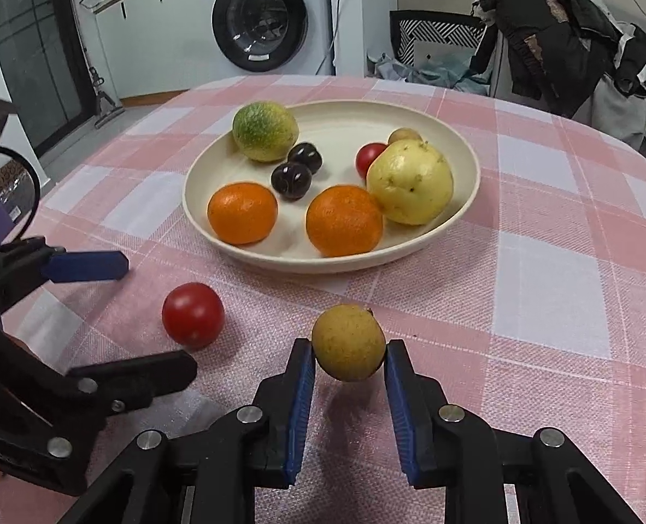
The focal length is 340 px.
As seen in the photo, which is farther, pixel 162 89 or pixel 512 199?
pixel 162 89

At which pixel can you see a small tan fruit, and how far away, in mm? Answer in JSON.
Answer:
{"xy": [348, 341], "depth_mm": 105}

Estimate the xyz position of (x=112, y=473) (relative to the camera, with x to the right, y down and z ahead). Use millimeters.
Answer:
(-48, 46, 52)

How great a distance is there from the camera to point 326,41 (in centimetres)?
110.3

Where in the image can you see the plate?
(401, 238)

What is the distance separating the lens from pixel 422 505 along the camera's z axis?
94 millimetres

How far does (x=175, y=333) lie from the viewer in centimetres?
13.6

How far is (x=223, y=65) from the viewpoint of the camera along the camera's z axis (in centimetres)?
131.4

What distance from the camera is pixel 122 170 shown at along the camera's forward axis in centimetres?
29.7

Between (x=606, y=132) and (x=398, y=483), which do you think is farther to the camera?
(x=606, y=132)

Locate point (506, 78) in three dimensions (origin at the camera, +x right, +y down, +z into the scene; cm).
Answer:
(51.4, -53.3, 74.9)

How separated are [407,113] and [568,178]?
0.147 m

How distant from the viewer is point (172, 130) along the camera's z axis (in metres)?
0.345

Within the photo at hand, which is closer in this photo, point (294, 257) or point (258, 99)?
point (294, 257)

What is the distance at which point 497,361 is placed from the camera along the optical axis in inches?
5.10

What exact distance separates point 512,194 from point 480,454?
20.0cm

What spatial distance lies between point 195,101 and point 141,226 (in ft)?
0.901

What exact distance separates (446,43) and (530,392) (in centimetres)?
171.3

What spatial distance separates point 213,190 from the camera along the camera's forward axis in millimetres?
225
